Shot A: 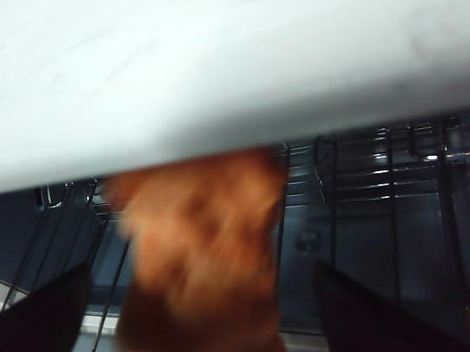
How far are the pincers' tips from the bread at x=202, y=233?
approx 0.033 m
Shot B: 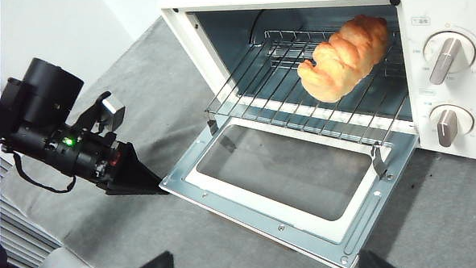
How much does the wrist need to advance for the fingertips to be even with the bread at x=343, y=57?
0.289 m forward.
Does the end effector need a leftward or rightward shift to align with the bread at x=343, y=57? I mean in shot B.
Hmm, right.
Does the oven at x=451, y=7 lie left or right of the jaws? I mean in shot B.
Right, as far as I can tell.
